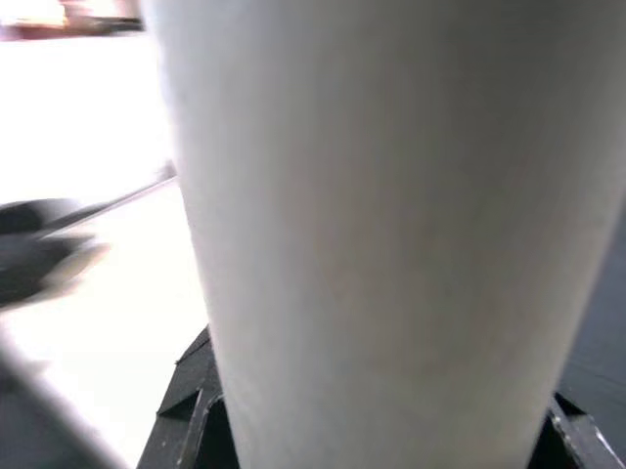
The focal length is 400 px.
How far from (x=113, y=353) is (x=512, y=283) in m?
0.220

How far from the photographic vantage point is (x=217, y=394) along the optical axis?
0.064m

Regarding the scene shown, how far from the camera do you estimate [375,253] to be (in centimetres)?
4.6

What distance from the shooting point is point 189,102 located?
0.046 meters

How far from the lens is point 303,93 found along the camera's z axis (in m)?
0.042

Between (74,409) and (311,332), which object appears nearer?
(311,332)

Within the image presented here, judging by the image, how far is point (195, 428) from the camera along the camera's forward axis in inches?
2.37

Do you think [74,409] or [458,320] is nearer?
[458,320]

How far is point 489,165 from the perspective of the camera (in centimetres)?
4.3

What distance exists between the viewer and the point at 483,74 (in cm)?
4.1

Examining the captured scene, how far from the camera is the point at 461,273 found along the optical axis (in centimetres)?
4.6

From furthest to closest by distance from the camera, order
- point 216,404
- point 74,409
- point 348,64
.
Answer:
point 74,409 > point 216,404 > point 348,64

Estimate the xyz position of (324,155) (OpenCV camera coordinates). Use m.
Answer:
(0.001, -0.008, 0.044)

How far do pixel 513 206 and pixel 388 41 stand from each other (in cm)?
2.2

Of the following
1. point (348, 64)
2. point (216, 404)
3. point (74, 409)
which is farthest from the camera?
point (74, 409)

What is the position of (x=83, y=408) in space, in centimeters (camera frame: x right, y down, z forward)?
(-11.0, 8.7, 19.1)

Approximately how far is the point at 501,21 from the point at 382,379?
0.043 m

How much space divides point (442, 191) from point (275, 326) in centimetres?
2.7

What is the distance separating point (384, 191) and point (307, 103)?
1.3 cm

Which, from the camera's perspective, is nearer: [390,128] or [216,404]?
[390,128]

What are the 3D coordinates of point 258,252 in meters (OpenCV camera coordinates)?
(-0.007, 0.003, 0.049)

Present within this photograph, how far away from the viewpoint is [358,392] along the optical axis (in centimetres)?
5.4
